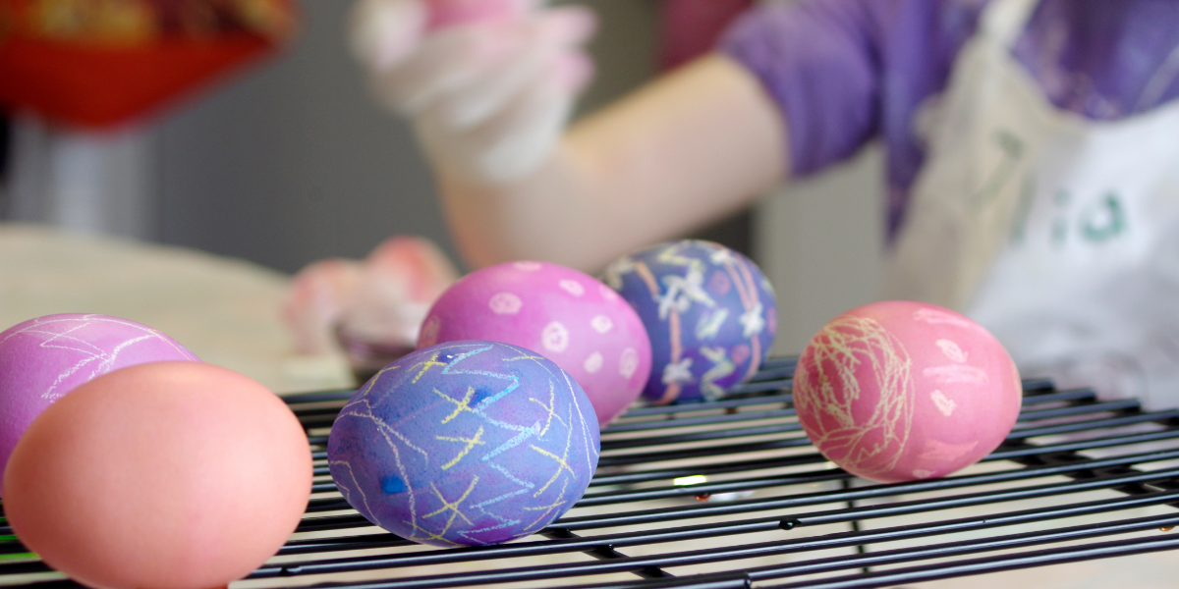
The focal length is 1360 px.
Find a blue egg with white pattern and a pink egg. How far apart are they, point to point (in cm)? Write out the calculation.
Blue egg with white pattern: at (465, 444), depth ~ 27.9 cm
Pink egg: at (552, 325), depth ~ 33.3 cm
Difference in the image plane ~ 2.8 cm
Depth difference = 33.3 - 27.9 = 5.4 cm
Straight-line distance = sqrt(difference in the image plane**2 + depth difference**2) = sqrt(2.8**2 + 5.4**2) = 6.1 cm
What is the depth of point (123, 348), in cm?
30.4
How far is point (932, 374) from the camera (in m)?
0.31
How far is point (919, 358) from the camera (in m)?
0.31
